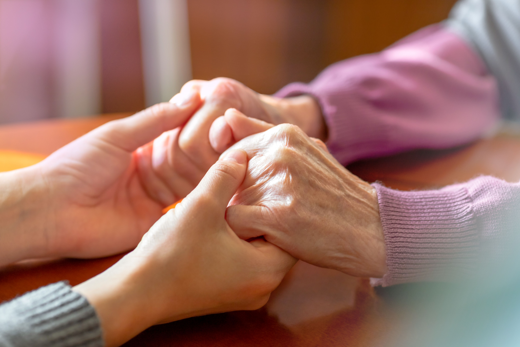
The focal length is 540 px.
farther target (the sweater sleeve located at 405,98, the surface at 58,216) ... The sweater sleeve located at 405,98
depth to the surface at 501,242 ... 0.259 m
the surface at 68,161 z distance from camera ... 0.292 m
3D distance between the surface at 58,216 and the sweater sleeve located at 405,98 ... 0.254 m
